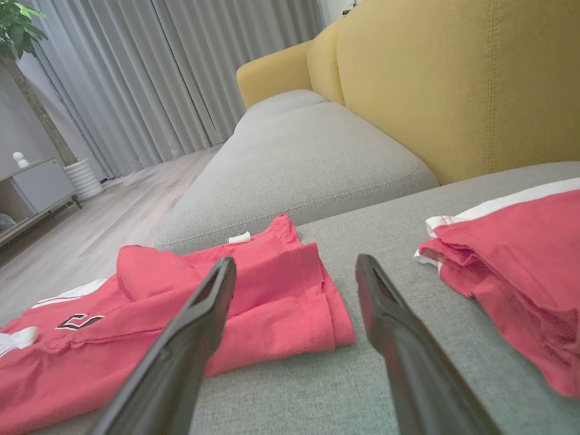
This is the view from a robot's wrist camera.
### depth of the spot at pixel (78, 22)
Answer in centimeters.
around 304.6 cm

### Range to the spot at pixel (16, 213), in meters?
around 2.223 m

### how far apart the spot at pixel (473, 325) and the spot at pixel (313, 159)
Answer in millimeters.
around 481 mm

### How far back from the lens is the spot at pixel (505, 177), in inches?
around 13.5 in

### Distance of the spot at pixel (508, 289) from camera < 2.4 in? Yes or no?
no

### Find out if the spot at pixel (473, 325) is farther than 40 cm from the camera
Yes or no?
no

